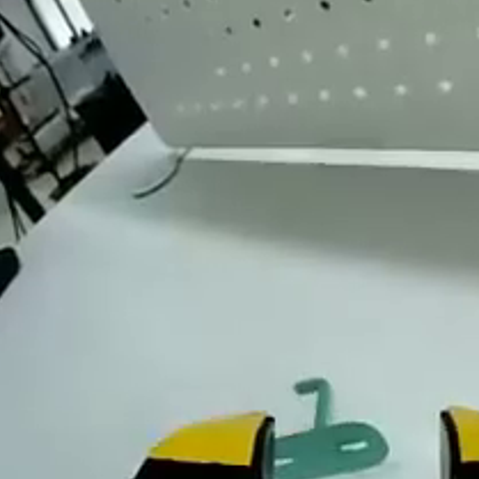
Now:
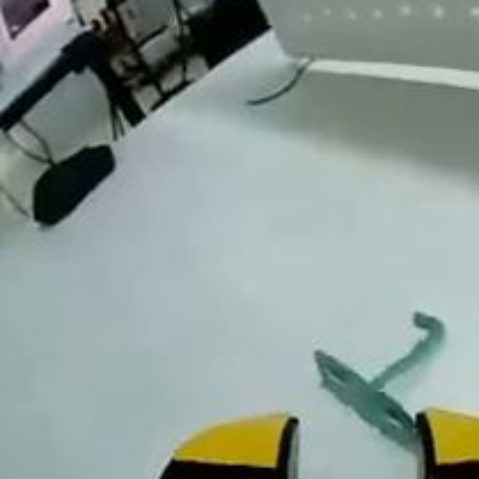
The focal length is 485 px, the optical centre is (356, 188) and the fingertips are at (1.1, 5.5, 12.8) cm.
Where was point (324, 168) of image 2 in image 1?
[210, 256]
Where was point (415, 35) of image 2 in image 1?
[289, 117]
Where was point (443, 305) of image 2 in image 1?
[339, 369]
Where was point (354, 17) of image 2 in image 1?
[229, 105]
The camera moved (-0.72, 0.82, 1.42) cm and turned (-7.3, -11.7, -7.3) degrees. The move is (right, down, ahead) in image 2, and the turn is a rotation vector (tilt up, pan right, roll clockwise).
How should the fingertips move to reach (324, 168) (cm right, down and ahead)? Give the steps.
Match in image 1: (210, 256)
Lens distortion: too large to triangulate
Depth ≈ 27.0 cm
Right of the camera = (x - centre x) · depth / focal length = (324 - 356) · 27.0 / 485 = -1.8 cm
Down from the camera = (y - centre y) · depth / focal length = (168 - 188) · 27.0 / 485 = -1.1 cm
From the fingertips = (right, down, depth) - fingertips = (-1.8, -1.1, 27.0) - (1.1, 5.5, 12.8) = (-2.9, -6.6, 14.2) cm
Would the fingertips close on that exact spot? no
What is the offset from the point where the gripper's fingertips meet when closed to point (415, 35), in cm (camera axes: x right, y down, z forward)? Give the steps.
Match in image 1: (289, 117)
Lens distortion: too large to triangulate
Depth ≈ 28.5 cm
Right of the camera ≈ 3.6 cm
Down from the camera ≈ -9.4 cm
From the fingertips = (right, down, depth) - fingertips = (3.6, -9.4, 28.5) - (1.1, 5.5, 12.8) = (2.5, -14.9, 15.7) cm
Would the fingertips close on that exact spot? no
